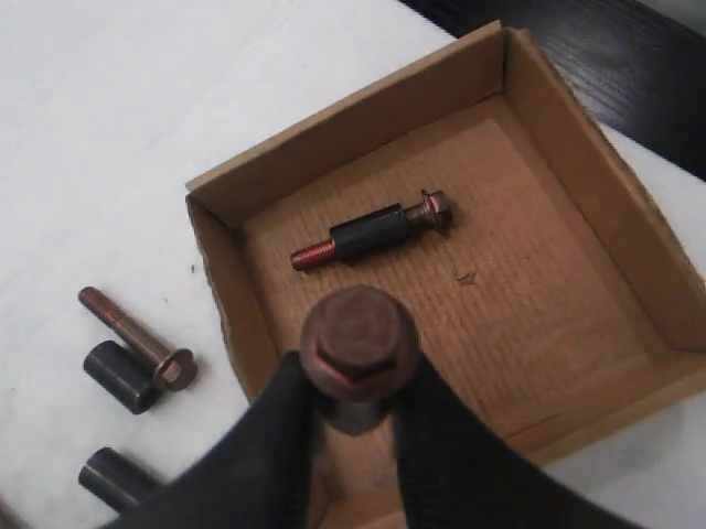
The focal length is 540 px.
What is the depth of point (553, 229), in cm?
23.9
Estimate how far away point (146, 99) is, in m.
0.301
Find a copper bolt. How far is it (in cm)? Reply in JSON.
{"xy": [361, 353], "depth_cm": 8.4}
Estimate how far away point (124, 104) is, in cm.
30.3
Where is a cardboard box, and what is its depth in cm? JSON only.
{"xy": [557, 305], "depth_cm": 22.9}
